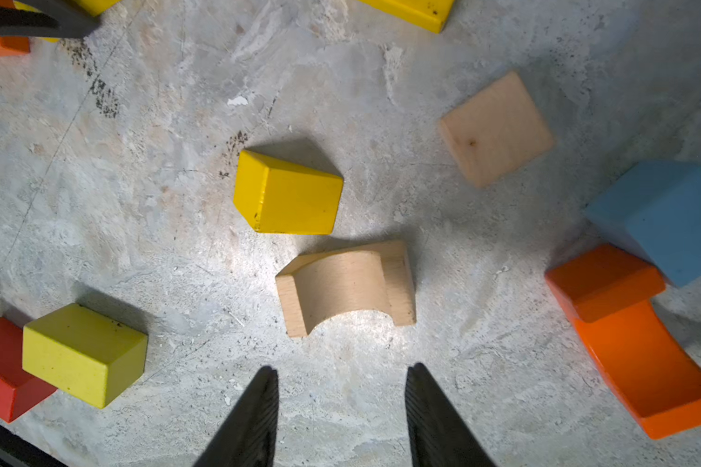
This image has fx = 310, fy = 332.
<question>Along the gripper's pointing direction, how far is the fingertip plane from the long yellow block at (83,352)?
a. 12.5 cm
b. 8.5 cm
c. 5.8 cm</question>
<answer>c</answer>
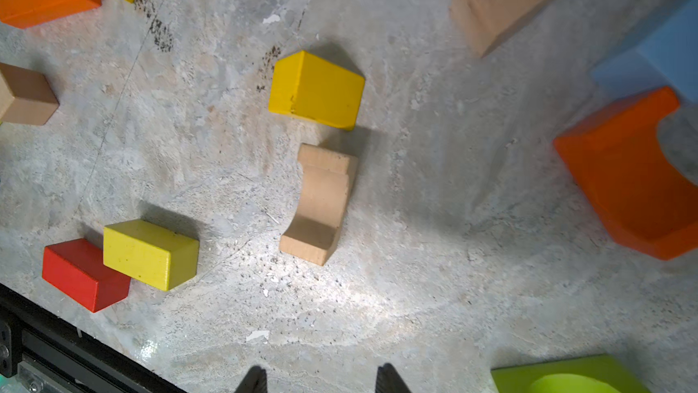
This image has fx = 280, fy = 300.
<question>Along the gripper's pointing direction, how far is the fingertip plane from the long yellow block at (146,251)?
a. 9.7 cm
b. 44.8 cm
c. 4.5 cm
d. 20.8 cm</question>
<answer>a</answer>
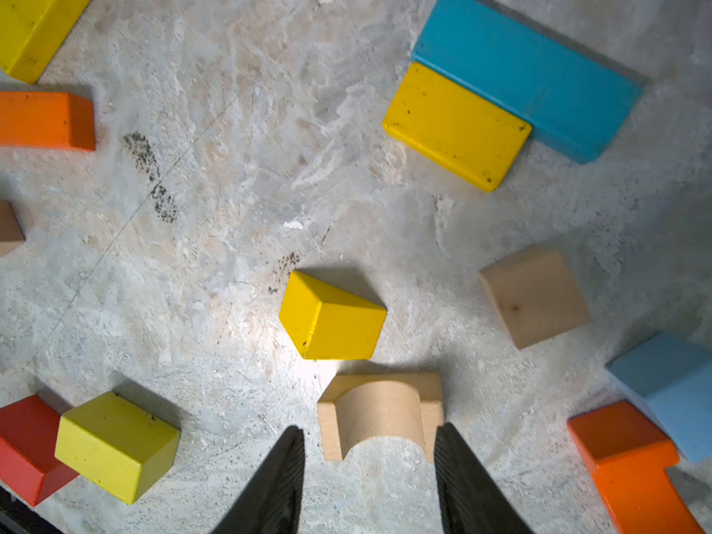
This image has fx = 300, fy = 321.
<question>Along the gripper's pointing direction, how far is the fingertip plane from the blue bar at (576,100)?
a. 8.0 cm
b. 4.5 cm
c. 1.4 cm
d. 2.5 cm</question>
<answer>a</answer>
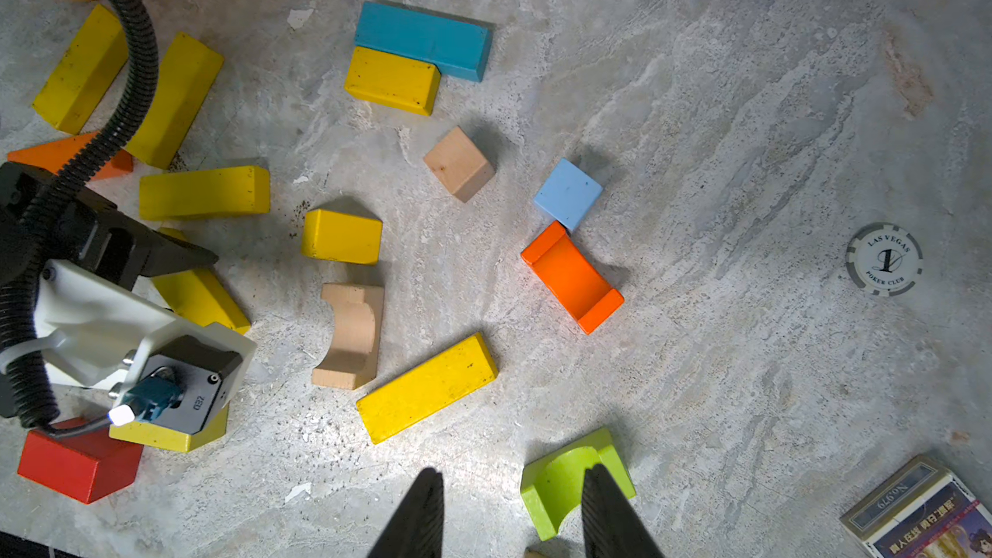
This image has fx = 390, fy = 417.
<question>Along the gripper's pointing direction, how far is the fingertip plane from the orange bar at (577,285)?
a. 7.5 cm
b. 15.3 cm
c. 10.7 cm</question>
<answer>b</answer>
